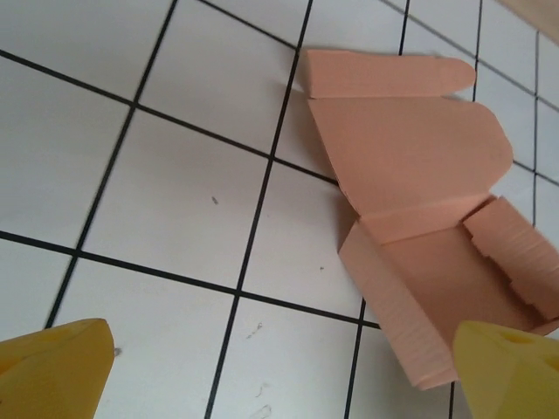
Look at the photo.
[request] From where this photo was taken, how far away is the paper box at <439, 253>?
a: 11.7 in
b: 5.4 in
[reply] a: 11.7 in
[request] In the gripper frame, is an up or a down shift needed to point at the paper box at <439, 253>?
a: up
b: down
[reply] b: down
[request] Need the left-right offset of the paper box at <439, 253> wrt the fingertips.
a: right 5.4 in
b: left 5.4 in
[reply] a: right 5.4 in
